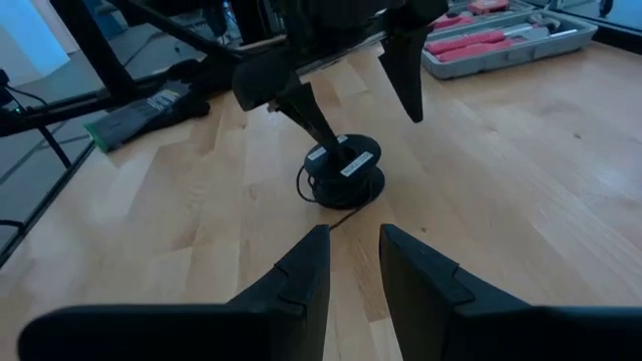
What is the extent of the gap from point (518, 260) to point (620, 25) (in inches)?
15.45

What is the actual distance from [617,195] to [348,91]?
12.60 inches

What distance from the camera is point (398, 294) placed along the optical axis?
0.084m

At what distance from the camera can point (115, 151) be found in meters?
0.471

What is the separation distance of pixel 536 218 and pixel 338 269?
14.7 centimetres

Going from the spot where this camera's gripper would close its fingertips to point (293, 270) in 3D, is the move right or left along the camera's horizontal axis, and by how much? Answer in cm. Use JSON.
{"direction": "left", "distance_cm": 1.7}

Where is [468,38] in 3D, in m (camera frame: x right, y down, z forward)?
(0.206, -0.204, 0.459)

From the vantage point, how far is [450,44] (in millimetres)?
458

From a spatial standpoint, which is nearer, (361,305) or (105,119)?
(361,305)

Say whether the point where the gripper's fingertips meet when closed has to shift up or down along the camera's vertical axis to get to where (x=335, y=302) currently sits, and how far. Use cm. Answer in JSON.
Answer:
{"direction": "down", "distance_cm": 6.1}

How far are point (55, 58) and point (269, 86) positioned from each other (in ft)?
15.021

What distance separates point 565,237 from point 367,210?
0.139 metres

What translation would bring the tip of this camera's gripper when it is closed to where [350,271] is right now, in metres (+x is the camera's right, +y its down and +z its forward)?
(0.008, 0.045, 0.122)

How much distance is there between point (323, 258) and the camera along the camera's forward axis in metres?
0.080

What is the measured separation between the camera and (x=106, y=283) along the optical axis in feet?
0.887

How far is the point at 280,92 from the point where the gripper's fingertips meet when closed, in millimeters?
166

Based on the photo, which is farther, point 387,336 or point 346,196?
point 346,196

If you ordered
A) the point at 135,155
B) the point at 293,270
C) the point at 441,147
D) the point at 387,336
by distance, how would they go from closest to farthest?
the point at 293,270 → the point at 387,336 → the point at 441,147 → the point at 135,155

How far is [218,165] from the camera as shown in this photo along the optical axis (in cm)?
37.9

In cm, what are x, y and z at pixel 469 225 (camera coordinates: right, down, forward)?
(10.8, 3.2, 24.0)

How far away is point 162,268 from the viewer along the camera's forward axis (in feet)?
0.887

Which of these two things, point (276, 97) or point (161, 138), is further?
point (161, 138)

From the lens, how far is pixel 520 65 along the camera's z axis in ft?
1.372

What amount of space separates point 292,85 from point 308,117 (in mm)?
29

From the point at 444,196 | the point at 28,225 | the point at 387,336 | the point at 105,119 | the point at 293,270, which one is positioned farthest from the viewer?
the point at 105,119

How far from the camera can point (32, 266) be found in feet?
1.010

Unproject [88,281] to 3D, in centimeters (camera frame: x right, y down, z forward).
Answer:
(-20.2, 8.6, 27.7)
